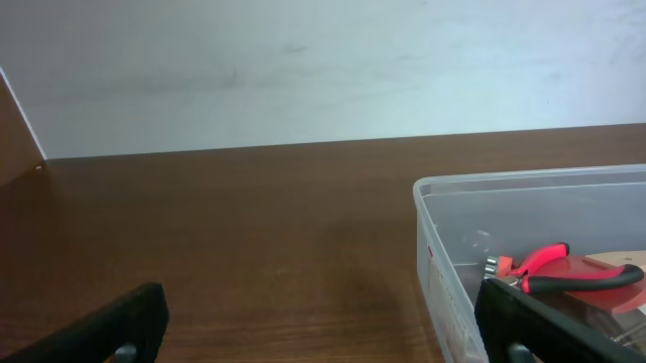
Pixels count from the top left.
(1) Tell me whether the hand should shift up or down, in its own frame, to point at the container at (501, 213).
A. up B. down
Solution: B.
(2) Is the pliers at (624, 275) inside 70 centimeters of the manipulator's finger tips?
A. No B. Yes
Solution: B.
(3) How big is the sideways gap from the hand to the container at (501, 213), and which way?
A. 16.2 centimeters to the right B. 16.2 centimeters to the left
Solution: A.
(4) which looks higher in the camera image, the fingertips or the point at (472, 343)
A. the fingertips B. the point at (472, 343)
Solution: A.
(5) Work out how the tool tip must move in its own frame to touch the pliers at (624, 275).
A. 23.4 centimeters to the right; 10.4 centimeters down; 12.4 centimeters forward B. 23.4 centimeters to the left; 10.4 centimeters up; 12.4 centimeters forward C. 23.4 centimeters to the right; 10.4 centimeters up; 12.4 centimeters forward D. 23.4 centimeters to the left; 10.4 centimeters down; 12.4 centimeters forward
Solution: A.
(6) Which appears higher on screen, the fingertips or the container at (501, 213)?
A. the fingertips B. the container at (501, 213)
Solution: B.
